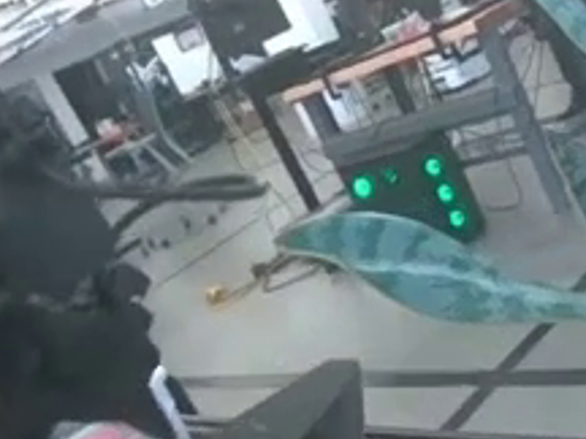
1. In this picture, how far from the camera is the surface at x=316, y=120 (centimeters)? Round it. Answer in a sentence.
From the lens, the surface at x=316, y=120 is about 386 cm away.
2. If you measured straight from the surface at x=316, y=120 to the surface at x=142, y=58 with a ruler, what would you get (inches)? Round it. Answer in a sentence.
The surface at x=316, y=120 and the surface at x=142, y=58 sit about 46 in from each other.
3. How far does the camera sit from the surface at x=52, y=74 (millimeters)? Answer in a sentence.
In camera coordinates, the surface at x=52, y=74 has a depth of 4954 mm.
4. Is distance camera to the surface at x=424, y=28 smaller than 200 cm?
no
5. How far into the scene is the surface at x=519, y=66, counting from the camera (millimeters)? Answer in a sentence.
The distance between the lens and the surface at x=519, y=66 is 3379 mm.
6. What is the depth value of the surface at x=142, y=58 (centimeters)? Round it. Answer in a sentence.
The z-distance from the camera to the surface at x=142, y=58 is 461 cm.
